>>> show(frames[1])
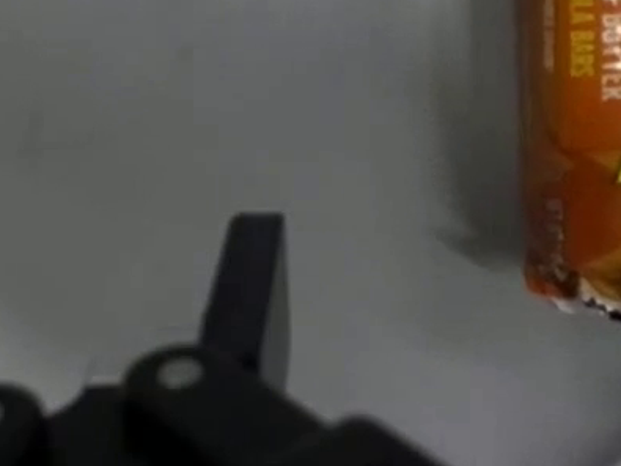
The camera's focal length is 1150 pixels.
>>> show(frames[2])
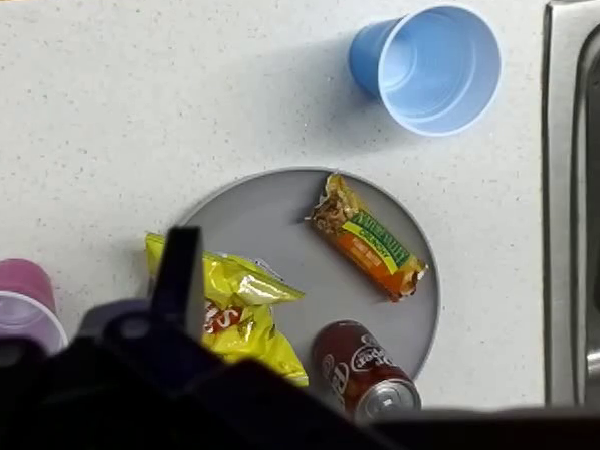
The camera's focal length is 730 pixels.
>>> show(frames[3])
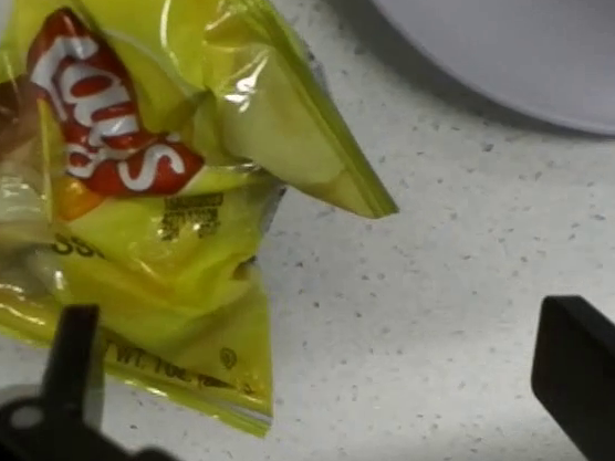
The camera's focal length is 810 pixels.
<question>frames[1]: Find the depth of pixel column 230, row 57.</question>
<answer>Somewhere near 9.0 inches.</answer>
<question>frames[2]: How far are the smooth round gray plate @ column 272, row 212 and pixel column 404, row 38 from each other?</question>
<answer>Straight line: 7.1 inches.</answer>
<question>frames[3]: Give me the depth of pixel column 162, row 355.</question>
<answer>It's roughly 8.6 inches from the lens.</answer>
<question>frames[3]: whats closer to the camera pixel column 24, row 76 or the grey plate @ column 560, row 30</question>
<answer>That's pixel column 24, row 76.</answer>
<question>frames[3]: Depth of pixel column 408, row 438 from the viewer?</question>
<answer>I'd estimate 13.6 inches.</answer>
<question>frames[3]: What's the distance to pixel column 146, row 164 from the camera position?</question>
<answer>Its depth is about 8.3 inches.</answer>
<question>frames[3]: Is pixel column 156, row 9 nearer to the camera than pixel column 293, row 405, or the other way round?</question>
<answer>Pixel column 156, row 9 is closest.</answer>
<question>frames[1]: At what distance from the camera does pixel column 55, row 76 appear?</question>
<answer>I'd say 9.1 inches.</answer>
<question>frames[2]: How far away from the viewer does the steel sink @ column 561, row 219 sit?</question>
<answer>Maybe 27.5 inches.</answer>
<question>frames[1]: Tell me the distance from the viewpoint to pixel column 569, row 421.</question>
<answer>It's roughly 9.9 inches from the lens.</answer>
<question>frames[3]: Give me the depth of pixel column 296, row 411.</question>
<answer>The camera is 12.8 inches from pixel column 296, row 411.</answer>
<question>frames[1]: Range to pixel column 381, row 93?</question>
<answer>About 9.0 inches from the camera.</answer>
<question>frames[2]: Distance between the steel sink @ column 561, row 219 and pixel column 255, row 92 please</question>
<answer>Roughly 12.5 inches.</answer>
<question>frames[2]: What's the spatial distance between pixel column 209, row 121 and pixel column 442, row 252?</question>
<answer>Approximately 9.7 inches.</answer>
